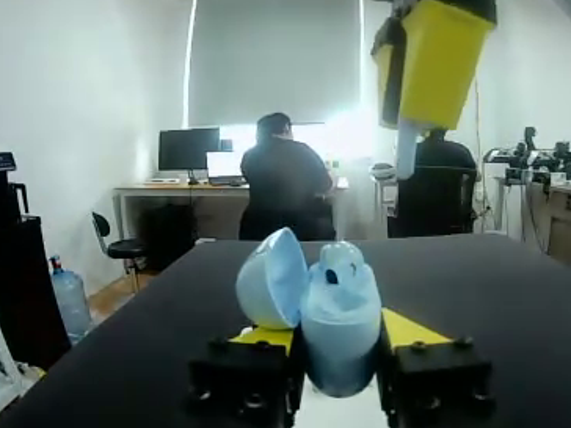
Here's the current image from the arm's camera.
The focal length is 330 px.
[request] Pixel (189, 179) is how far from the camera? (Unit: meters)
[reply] 2.341
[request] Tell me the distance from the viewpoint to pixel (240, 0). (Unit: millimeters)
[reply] 2523
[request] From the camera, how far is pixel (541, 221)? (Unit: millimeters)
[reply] 1622
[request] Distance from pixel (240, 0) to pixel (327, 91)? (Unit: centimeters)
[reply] 120.6
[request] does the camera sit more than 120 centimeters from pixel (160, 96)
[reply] yes
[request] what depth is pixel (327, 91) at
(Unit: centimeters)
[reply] 254.7
